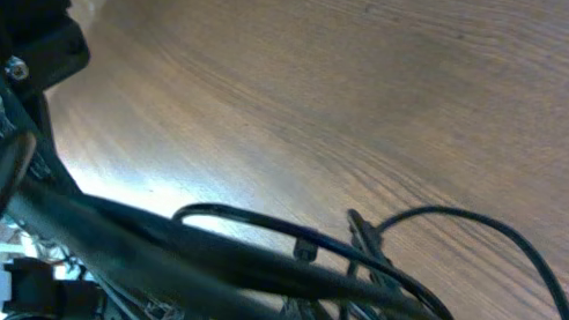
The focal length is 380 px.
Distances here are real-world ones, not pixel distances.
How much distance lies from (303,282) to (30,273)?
1.591 ft

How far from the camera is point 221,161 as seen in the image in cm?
50.3

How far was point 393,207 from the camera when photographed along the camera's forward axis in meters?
0.37

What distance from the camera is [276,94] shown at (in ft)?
1.59

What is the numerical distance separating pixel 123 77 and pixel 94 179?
0.665 feet

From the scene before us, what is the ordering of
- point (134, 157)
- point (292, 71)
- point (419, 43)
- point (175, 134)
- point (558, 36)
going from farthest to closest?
point (134, 157) > point (175, 134) > point (292, 71) > point (419, 43) > point (558, 36)

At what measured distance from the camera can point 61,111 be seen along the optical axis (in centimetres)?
80.4

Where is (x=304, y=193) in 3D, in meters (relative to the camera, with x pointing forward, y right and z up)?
(0.423, 0.022, -0.037)

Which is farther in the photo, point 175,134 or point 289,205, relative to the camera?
point 175,134

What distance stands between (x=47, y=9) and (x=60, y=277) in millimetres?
552

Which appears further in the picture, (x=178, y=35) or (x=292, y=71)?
(x=178, y=35)

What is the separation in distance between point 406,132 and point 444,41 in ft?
0.33

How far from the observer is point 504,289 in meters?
0.31

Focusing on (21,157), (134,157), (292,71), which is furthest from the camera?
(134,157)

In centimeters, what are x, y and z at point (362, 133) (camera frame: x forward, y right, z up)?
(40.7, 8.2, 2.8)

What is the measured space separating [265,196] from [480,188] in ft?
0.73

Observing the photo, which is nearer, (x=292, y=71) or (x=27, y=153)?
(x=27, y=153)

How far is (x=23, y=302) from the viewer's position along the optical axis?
405 millimetres

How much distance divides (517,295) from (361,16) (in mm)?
322

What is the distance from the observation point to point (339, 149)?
1.364 ft

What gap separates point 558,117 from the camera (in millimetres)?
322

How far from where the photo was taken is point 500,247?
315 millimetres

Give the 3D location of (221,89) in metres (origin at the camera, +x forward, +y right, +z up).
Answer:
(0.544, -0.093, 0.103)
